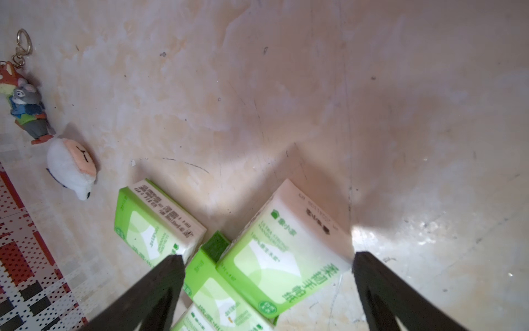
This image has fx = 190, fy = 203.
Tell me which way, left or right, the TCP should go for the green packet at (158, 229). Looks like left.
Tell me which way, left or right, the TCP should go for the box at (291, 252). Looks like right.
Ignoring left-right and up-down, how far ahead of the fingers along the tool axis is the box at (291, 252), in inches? Still 0.3 inches.
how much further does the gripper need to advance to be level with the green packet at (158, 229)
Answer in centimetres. About 4.5 centimetres.
